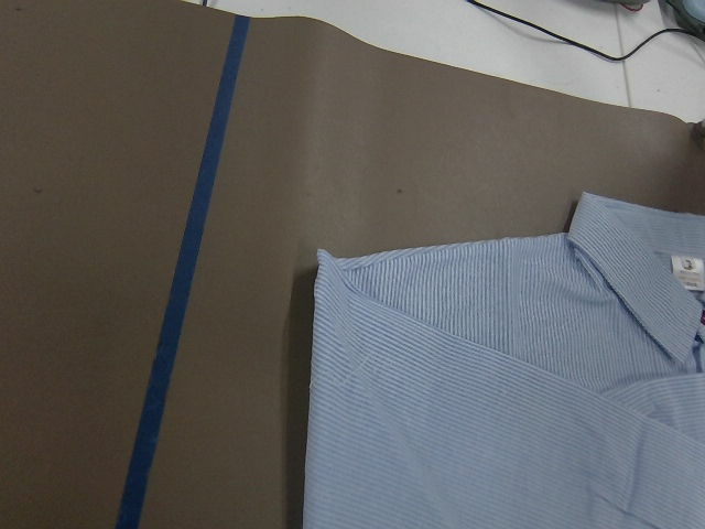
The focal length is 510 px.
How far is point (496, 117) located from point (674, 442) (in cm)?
24.4

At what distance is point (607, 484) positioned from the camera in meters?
0.292

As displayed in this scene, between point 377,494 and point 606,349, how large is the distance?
6.81 inches

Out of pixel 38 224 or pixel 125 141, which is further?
pixel 125 141

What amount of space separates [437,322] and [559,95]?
8.67 inches

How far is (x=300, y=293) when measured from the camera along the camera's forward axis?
0.295 meters

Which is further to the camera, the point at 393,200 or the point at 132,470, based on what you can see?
the point at 393,200

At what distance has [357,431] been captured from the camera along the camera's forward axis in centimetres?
26.6

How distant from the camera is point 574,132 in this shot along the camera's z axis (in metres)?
0.388

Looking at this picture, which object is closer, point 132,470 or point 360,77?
point 132,470

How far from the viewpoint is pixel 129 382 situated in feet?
0.846

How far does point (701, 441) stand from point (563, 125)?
0.234 m

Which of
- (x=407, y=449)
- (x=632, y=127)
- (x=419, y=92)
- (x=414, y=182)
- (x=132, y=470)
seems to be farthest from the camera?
(x=632, y=127)

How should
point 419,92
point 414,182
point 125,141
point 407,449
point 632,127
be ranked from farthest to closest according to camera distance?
point 632,127 > point 419,92 > point 414,182 > point 125,141 > point 407,449

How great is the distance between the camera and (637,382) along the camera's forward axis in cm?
32.0

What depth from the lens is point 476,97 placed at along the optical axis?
1.245ft

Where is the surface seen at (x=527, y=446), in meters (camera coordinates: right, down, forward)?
(0.098, 0.102, 0.290)

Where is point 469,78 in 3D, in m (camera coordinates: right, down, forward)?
(0.088, -0.142, 0.385)

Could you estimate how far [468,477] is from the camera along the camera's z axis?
0.277m

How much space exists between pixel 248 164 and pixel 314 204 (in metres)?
0.048

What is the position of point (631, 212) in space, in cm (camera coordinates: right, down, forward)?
(20.1, -4.0, 37.0)

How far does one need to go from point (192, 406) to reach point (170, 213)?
110mm

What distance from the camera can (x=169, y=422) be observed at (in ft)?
0.838
